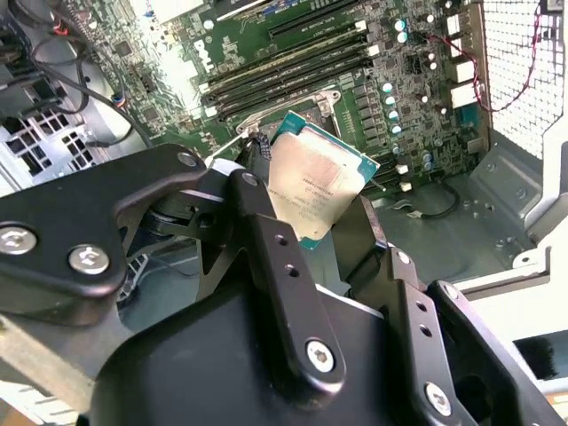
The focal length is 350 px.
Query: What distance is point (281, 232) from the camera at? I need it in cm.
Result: 9.3 centimeters
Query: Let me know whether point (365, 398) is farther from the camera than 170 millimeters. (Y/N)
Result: N
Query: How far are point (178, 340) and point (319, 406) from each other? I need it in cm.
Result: 2.7 centimeters
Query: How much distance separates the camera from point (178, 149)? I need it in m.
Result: 0.109 meters
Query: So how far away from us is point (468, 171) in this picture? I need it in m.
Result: 0.355 meters
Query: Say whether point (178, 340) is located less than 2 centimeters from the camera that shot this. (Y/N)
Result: N
